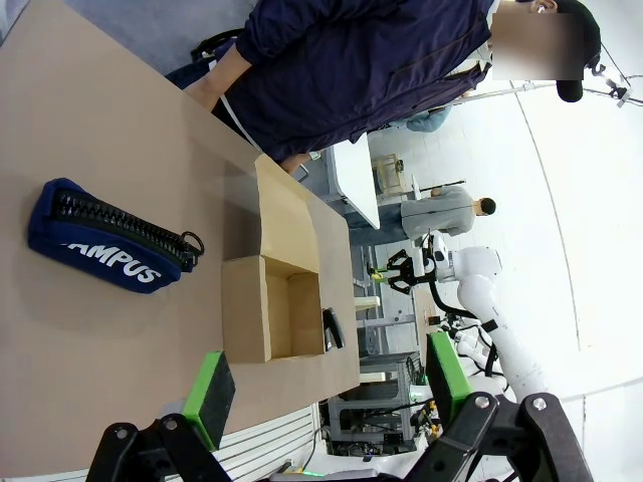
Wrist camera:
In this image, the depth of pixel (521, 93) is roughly 4.03 meters.
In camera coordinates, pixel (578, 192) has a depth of 3.47 meters.
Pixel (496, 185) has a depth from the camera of 3.99 meters.
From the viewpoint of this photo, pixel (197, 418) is 0.10 meters away.
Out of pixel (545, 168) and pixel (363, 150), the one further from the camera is pixel (545, 168).
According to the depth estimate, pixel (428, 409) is 2.54 meters from the camera.
